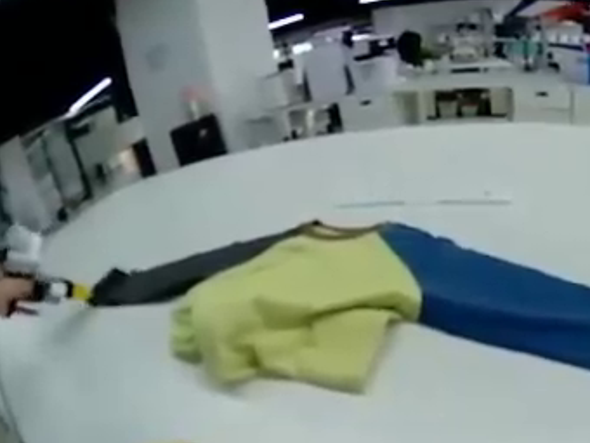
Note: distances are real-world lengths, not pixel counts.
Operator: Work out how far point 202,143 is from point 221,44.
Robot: Somewhere around 0.79 metres.
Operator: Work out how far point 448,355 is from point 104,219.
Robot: Somewhere around 1.28 metres.
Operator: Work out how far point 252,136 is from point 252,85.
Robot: Somewhere around 0.43 metres.
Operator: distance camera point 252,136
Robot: Its depth is about 2.88 metres.
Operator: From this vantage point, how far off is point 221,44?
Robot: That's 2.58 metres.
